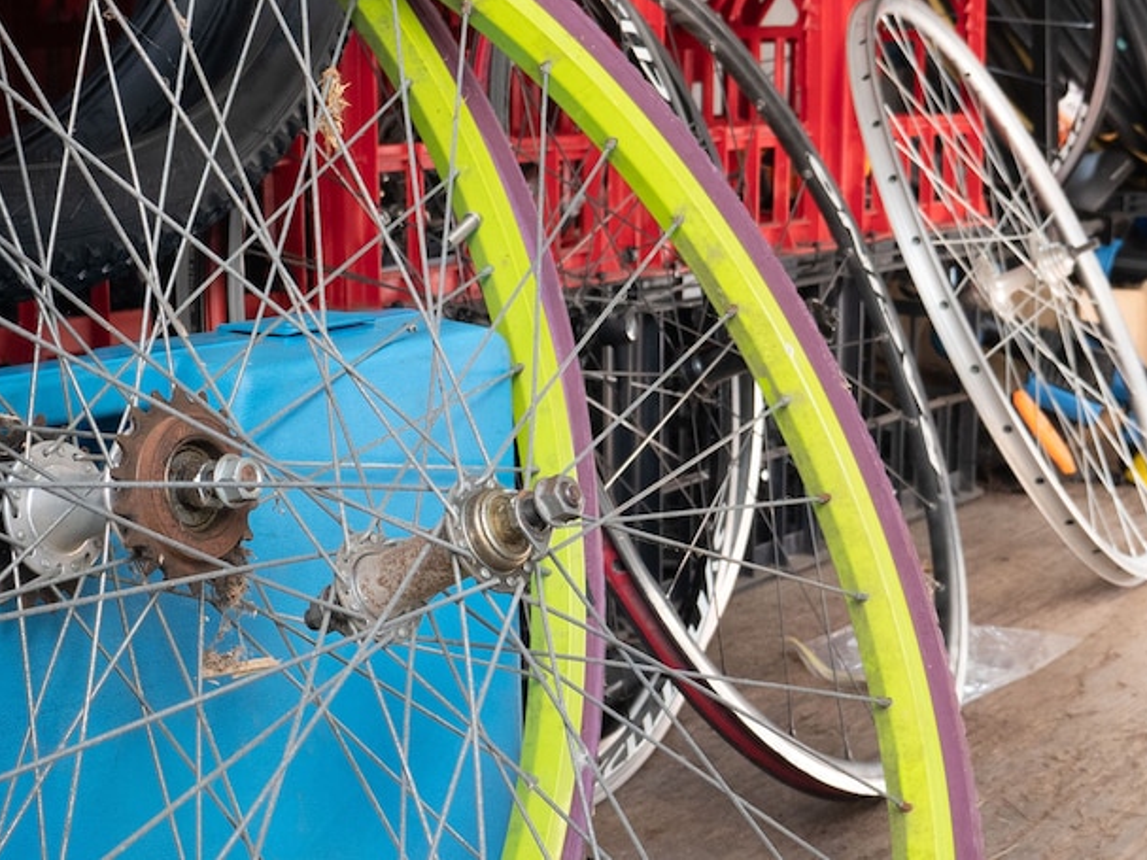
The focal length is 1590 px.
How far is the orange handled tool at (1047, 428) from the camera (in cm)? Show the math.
Opposite edges: (1014, 390), (1075, 474)
Physical size across the line of sight ≈ 21.2 cm
Size in the image = √((1075 - 1014)² + (474 - 390)²) = 104 px
Distance = focal length · physical size / size in the image = 1590 · 21.2 / 104 = 324.1 cm
